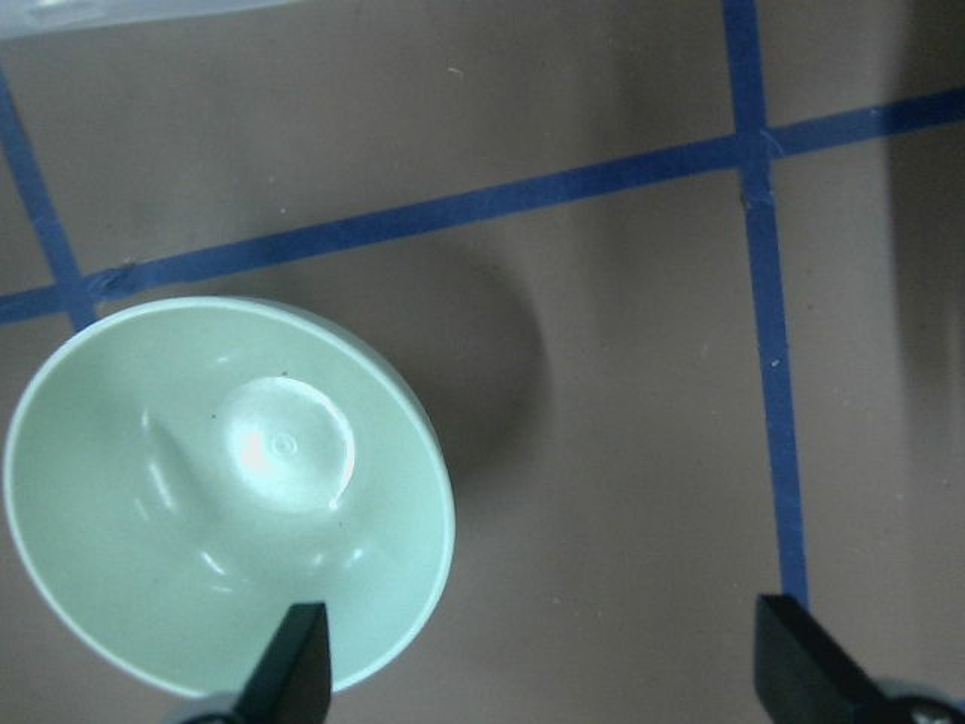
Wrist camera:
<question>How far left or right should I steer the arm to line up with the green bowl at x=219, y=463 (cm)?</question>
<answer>left: 11.0</answer>
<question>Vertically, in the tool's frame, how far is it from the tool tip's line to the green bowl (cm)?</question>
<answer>up: 1.1</answer>
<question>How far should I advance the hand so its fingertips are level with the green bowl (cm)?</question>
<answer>9.7</answer>
